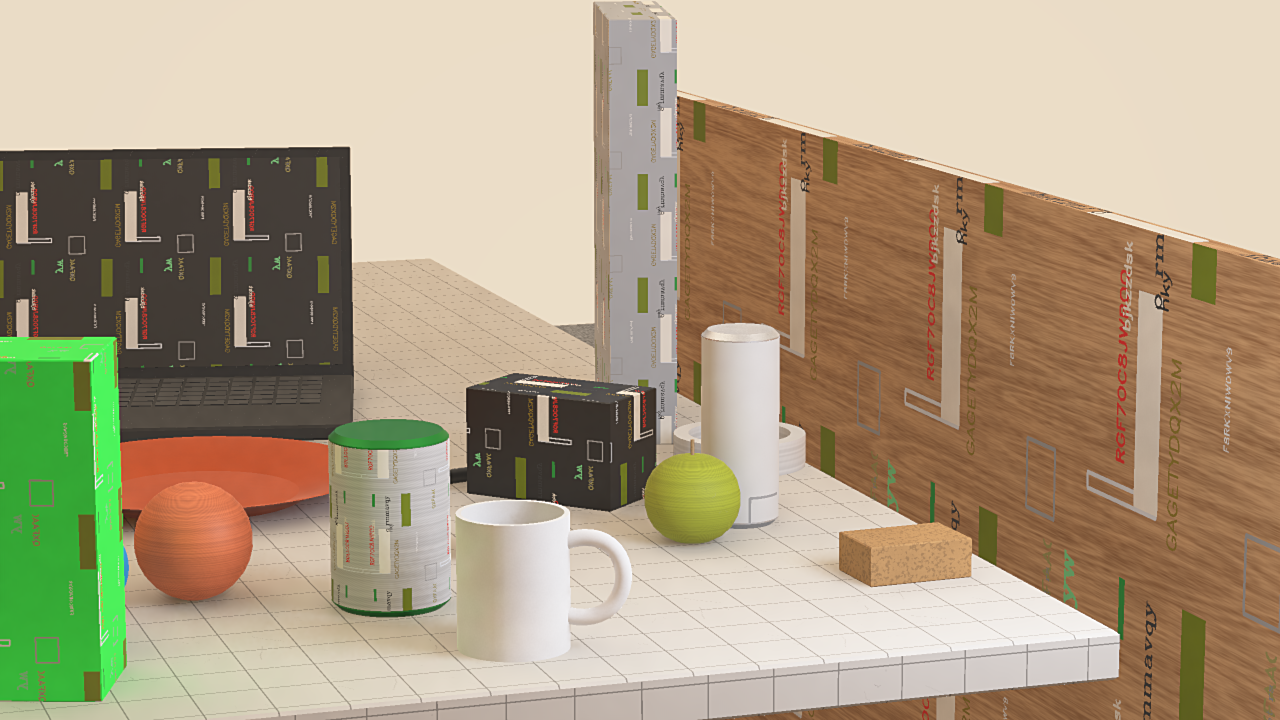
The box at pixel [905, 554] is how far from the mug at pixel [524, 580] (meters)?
0.30 metres
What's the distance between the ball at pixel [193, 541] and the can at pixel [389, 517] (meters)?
0.12 metres
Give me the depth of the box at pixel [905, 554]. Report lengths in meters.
2.03 metres
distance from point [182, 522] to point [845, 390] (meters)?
1.12 metres
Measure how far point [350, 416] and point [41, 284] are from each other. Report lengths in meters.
0.33 metres
